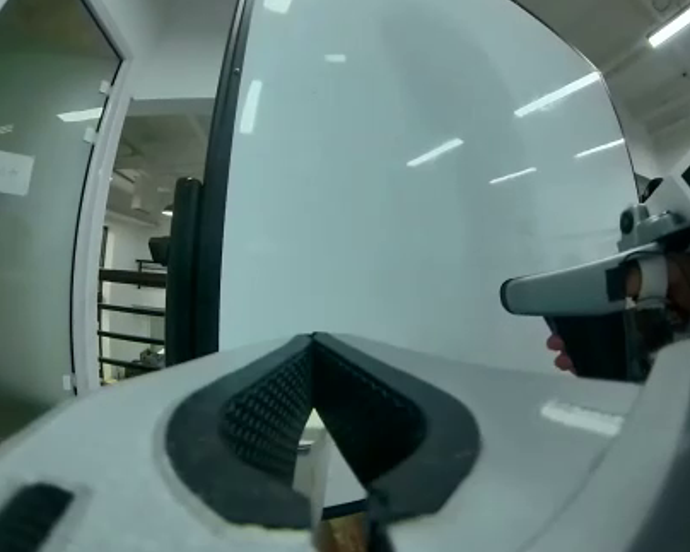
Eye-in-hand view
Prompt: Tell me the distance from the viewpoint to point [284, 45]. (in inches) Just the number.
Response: 7.4

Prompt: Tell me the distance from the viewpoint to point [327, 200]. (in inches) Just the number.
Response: 8.5

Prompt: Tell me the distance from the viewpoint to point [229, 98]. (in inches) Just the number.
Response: 6.9

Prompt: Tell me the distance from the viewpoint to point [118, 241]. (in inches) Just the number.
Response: 121.2

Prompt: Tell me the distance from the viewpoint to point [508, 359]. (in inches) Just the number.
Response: 12.3

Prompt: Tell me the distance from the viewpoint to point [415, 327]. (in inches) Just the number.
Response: 10.0

